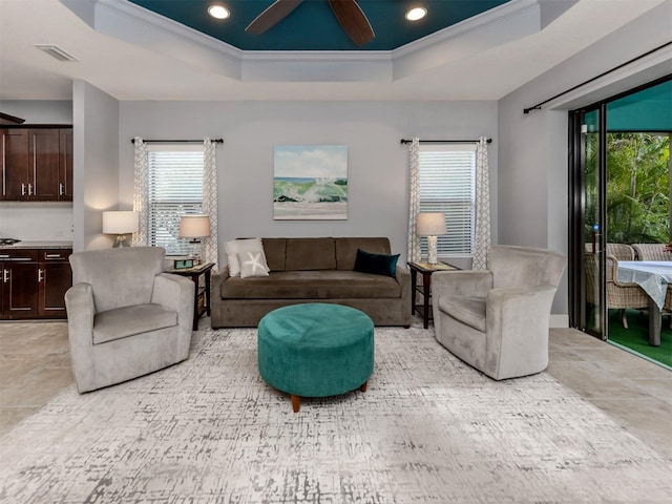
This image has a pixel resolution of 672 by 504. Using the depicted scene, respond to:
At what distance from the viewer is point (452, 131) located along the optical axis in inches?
184

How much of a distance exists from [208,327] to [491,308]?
117 inches

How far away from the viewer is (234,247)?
400cm

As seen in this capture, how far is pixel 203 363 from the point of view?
9.45 feet

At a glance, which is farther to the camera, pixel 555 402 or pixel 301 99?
pixel 301 99

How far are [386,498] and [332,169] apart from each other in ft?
12.7

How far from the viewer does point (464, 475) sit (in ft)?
5.34

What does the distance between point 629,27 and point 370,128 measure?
272 centimetres

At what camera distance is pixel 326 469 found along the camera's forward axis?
1.67 meters

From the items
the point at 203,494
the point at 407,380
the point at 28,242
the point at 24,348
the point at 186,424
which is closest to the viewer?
the point at 203,494

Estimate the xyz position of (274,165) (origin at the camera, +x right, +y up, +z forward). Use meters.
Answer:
(-0.85, 1.20, 4.63)

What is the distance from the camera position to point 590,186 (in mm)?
3566

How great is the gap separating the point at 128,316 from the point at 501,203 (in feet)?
15.0

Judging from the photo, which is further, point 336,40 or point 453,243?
point 453,243

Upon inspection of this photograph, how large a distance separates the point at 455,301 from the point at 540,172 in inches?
79.3

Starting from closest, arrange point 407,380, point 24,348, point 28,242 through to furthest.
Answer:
point 407,380 → point 24,348 → point 28,242

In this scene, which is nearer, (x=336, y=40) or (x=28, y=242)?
(x=336, y=40)

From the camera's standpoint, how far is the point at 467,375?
2.67 metres

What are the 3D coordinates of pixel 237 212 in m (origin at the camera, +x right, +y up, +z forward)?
(-1.37, 0.55, 4.68)

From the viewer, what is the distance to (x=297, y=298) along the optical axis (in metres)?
3.73

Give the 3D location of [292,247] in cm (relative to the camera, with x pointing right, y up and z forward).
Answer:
(-57, 6, 442)

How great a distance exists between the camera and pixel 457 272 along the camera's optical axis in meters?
3.29

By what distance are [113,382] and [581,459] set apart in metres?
3.01
